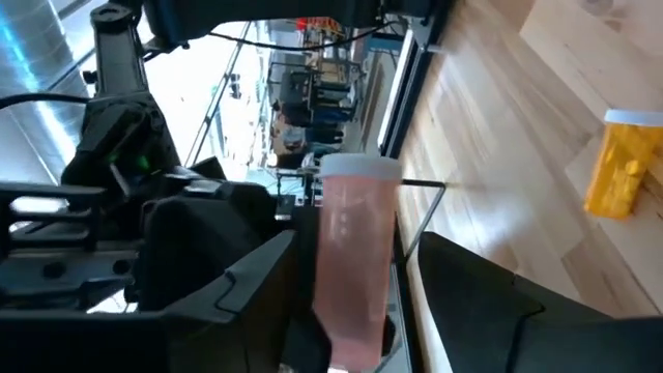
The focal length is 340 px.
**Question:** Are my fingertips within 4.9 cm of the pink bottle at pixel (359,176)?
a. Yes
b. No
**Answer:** a. Yes

